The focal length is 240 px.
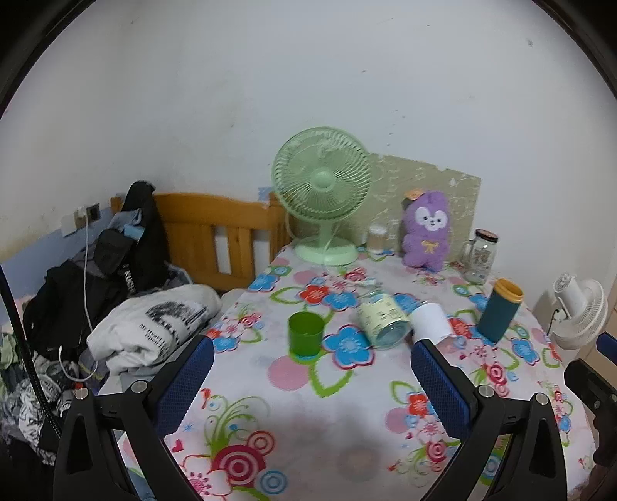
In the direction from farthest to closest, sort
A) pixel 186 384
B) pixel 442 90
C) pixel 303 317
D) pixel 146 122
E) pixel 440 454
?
pixel 146 122 → pixel 442 90 → pixel 303 317 → pixel 440 454 → pixel 186 384

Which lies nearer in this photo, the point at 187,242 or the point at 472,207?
the point at 472,207

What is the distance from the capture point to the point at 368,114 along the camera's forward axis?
55.2 cm

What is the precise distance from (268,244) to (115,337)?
0.56 meters

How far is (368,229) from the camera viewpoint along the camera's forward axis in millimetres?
675

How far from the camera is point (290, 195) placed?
49.5 centimetres

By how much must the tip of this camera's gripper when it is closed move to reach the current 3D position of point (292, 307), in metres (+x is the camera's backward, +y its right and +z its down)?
(-0.300, -0.033, 0.035)

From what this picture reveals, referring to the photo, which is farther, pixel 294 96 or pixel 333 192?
pixel 294 96

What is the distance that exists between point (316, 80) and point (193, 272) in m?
0.85

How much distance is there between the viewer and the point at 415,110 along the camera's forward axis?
513mm

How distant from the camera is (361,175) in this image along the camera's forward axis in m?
0.46

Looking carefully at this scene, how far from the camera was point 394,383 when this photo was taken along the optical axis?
11.12 inches

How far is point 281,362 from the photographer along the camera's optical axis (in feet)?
1.03

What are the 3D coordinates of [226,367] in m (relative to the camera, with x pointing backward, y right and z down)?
(-0.294, -0.116, 0.136)

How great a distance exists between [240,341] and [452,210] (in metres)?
0.66

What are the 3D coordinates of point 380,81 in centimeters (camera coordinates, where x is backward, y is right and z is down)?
(-49.4, 19.9, -53.4)

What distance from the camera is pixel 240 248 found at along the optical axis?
2.621ft

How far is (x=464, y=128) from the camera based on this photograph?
0.49 meters

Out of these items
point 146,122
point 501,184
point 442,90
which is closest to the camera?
point 442,90

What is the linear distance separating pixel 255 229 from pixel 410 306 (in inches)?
21.64

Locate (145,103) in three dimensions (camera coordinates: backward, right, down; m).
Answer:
(-0.634, -0.708, -0.709)

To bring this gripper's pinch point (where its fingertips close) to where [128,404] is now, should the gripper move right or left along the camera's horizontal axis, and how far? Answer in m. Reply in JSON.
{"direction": "left", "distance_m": 0.059}

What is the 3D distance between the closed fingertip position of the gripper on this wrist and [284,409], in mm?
178

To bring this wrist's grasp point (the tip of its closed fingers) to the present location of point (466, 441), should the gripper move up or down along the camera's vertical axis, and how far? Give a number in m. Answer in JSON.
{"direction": "down", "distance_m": 0.018}

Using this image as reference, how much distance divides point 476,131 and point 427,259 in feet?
1.42

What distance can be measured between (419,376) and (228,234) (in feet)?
2.58

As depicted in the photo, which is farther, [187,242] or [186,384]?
[187,242]
